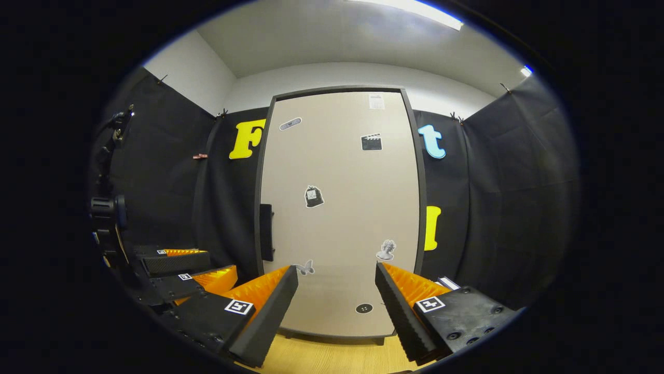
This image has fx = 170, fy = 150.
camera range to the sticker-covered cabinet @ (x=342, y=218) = 0.32 m.
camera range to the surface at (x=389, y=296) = 0.09 m.
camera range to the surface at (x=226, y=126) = 0.93 m.
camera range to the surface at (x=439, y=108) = 0.98 m.
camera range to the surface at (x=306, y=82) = 1.09 m.
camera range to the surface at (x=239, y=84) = 1.16 m.
